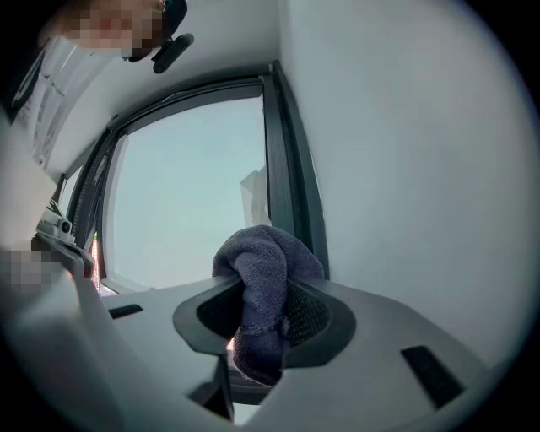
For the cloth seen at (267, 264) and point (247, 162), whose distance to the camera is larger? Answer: point (247, 162)
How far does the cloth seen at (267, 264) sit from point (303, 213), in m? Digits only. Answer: 0.094
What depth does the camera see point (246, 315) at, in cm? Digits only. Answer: 8.9
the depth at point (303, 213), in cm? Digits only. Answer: 16.6
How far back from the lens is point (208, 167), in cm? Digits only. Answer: 36.7
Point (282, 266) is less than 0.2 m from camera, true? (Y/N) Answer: Y
